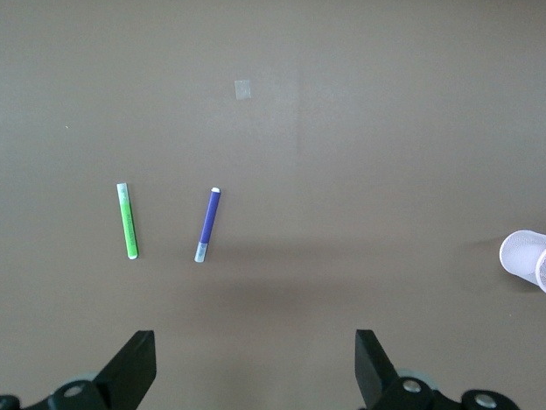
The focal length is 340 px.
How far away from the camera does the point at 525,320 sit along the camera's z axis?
60.0 centimetres

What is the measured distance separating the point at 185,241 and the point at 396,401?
1.745 ft

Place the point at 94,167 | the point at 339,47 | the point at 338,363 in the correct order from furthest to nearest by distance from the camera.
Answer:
the point at 338,363, the point at 94,167, the point at 339,47

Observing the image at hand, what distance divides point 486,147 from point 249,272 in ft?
1.487

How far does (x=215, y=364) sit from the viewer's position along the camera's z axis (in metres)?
0.625

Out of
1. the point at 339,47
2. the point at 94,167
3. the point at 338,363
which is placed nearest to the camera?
the point at 339,47

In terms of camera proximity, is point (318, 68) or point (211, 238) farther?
point (211, 238)

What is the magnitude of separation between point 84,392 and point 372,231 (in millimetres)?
532

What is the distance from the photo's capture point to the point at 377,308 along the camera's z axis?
0.602 meters

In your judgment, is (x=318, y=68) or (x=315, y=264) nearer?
(x=318, y=68)

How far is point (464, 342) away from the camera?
0.608m

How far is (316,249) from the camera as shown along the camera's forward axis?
589mm

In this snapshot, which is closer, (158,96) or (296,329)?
(158,96)

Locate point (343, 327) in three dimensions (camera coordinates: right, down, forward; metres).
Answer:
(0.128, 0.221, 0.608)

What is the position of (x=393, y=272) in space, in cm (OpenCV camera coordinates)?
(21.2, 12.0, 59.2)

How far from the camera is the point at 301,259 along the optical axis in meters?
0.593

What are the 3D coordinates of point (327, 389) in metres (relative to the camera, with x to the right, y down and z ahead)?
(0.103, 0.346, 0.627)

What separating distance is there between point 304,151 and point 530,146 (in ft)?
1.239

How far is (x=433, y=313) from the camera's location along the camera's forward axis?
601 millimetres

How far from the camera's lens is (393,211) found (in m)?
0.576

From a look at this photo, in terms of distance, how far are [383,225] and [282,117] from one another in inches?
9.88

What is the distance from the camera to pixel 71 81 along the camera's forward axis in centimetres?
55.9

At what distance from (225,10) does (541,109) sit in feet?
1.757
